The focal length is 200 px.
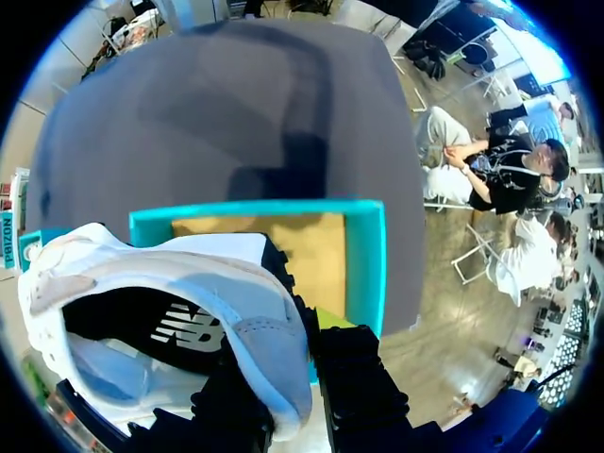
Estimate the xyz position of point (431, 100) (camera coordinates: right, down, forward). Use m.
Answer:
(1.317, -1.312, 1.351)

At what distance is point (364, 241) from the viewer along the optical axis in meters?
0.33

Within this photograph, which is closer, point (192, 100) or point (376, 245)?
point (376, 245)

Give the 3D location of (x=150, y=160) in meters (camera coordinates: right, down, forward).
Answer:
(-0.335, -0.157, 0.332)

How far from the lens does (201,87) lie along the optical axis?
0.34 meters

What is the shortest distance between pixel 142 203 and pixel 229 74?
36.6 cm

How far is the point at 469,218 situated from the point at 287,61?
2092 mm

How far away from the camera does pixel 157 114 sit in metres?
0.33

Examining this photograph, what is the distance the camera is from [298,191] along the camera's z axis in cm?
39.2

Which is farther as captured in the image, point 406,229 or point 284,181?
point 406,229

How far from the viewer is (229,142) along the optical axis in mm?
363

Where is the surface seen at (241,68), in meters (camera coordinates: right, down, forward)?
(-0.146, -0.400, 0.353)

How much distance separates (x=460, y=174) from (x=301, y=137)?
3.051 ft

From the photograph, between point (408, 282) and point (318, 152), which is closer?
point (318, 152)

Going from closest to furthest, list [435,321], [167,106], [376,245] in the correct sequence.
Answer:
[376,245] → [167,106] → [435,321]

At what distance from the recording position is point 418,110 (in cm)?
130.1

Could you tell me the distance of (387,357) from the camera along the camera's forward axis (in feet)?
4.54

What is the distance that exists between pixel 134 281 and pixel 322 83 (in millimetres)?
517

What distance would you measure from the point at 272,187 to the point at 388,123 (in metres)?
0.34

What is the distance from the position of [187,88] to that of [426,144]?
1.19 meters

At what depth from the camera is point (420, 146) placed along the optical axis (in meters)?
0.98

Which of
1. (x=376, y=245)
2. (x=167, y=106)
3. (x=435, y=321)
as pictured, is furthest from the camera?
(x=435, y=321)

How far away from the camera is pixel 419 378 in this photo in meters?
1.51
